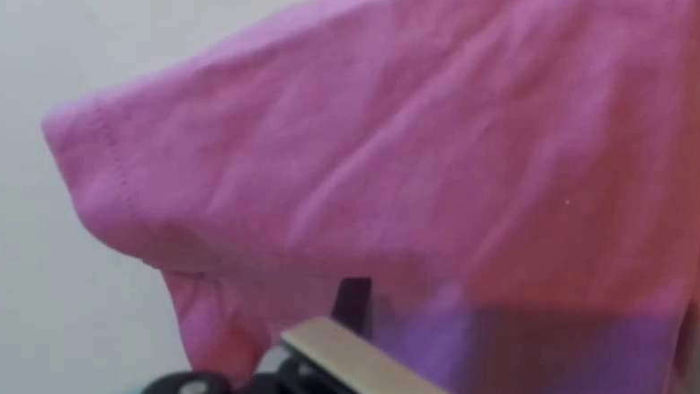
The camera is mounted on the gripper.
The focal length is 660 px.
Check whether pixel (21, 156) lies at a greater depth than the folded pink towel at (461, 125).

Yes

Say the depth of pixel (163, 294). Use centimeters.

25.5

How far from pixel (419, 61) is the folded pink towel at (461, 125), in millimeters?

21

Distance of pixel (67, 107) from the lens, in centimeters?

19.5

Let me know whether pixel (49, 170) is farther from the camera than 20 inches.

No

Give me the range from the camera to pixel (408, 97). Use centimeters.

17.7

